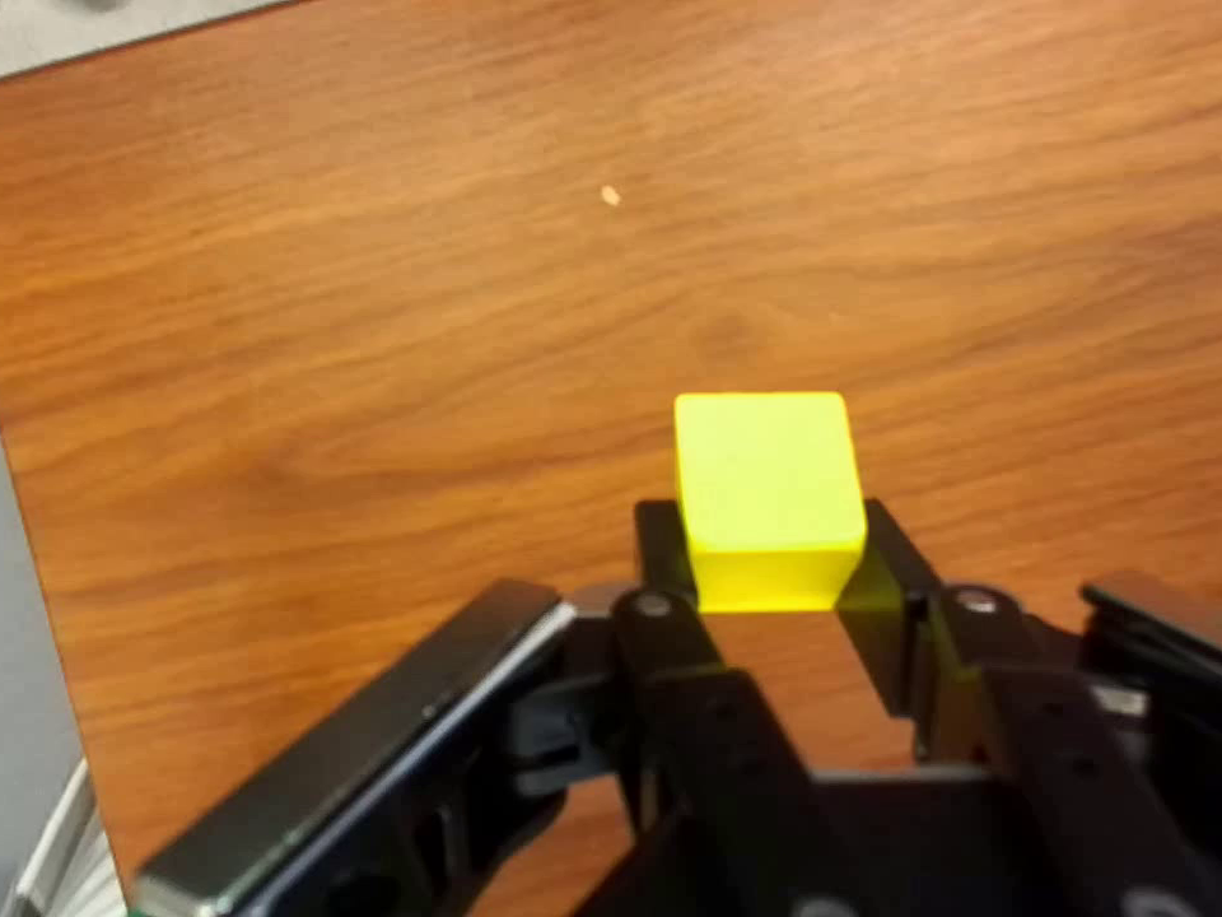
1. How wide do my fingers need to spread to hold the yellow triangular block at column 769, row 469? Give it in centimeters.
around 3 centimeters
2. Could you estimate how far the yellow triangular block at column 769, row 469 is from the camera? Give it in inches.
around 6 inches
